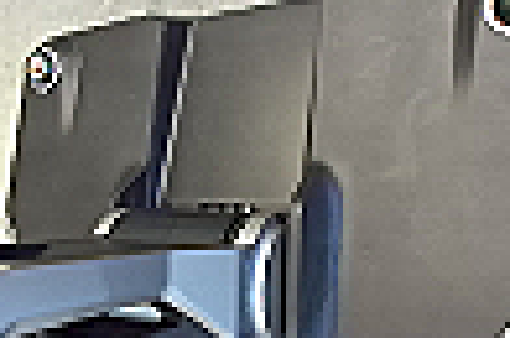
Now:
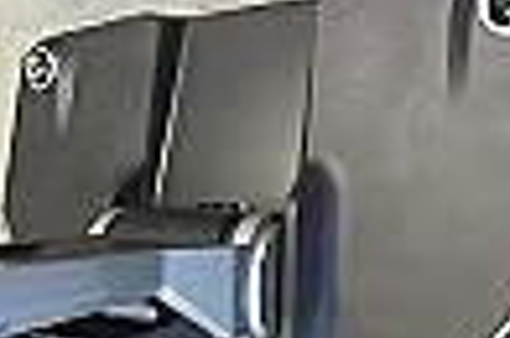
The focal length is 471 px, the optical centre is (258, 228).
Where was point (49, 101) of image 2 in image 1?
[54, 101]
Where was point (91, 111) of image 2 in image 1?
[96, 112]
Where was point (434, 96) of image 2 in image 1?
[439, 96]
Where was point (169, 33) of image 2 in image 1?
[173, 33]
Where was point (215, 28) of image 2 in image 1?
[220, 28]
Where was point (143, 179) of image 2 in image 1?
[148, 179]
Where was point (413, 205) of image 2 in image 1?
[418, 206]
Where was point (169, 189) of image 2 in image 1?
[173, 187]
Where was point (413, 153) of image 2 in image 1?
[418, 154]
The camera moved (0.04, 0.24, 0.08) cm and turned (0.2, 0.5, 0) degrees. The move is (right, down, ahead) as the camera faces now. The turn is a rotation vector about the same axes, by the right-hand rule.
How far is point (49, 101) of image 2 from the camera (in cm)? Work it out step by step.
Same point in image 1: (54, 101)
Lens distortion: small
Corrected for the turn = (54, 101) rotated by (-0.2, -0.5, 0) degrees = (49, 102)
Shift in y = 102 − 101 = 1 px, too small to triangulate
Estimated depth ≈ 59.9 cm
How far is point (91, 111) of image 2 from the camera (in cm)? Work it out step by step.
Same point in image 1: (96, 112)
Lens distortion: small
Corrected for the turn = (96, 112) rotated by (-0.2, -0.5, 0) degrees = (92, 113)
Shift in y = 113 − 111 = 2 px, too small to triangulate
Estimated depth ≈ 57.3 cm
